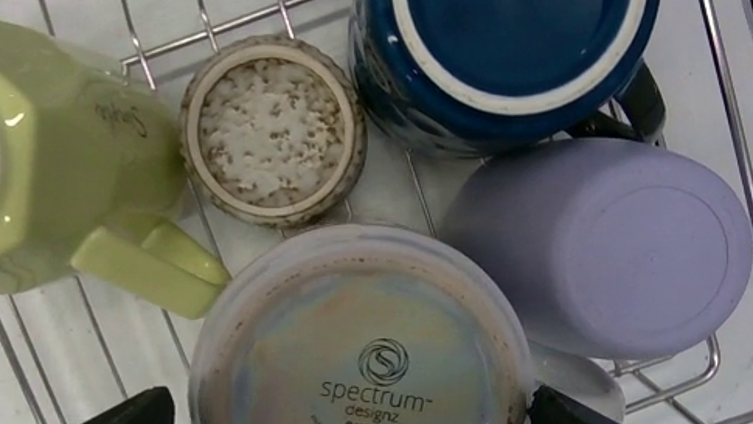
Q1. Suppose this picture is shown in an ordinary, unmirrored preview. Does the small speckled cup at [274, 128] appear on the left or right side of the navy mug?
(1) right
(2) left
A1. 2

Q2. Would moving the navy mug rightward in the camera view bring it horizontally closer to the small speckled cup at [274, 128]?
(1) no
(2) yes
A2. 1

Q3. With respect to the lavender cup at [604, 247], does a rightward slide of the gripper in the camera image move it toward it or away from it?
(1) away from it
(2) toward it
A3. 2

